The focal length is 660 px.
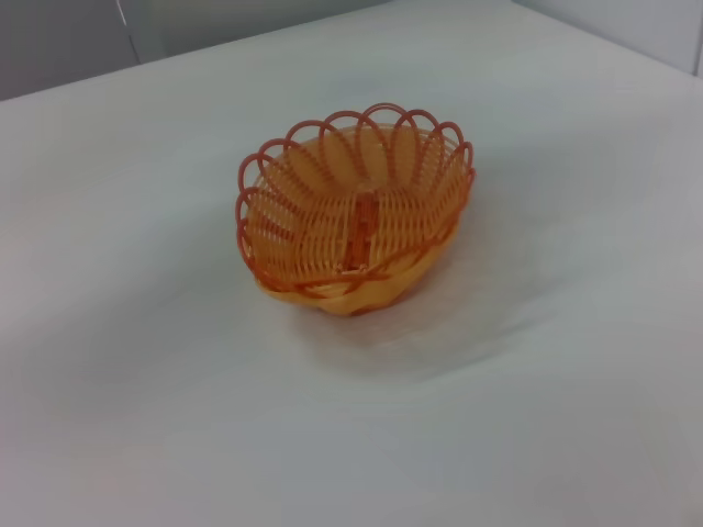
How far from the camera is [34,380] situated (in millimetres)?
352

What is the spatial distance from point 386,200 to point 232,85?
31.6 centimetres

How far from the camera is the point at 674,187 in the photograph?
416 mm

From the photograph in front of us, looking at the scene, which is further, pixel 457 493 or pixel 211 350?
pixel 211 350

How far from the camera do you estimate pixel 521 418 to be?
290 millimetres

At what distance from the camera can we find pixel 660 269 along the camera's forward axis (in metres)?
0.357

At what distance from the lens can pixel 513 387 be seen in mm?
305

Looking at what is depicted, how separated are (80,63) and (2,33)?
0.083 meters

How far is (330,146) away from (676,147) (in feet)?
0.770

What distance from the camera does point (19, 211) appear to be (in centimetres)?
50.6

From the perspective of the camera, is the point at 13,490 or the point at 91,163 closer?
the point at 13,490

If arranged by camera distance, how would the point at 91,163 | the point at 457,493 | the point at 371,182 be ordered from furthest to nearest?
the point at 91,163, the point at 371,182, the point at 457,493

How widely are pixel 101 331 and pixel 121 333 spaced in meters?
0.013

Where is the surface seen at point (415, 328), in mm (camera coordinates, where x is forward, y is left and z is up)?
(344, -30, -33)

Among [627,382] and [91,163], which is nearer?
[627,382]

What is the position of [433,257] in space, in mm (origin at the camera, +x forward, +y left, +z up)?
(363, -41, 4)

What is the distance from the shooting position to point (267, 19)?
79.3 cm

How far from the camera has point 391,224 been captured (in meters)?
0.401

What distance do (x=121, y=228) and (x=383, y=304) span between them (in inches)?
8.47

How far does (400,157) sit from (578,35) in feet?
1.070

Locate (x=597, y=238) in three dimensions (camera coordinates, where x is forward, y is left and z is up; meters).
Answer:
(0.385, -0.137, 0.015)

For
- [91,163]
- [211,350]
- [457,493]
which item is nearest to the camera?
[457,493]

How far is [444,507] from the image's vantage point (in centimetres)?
26.0
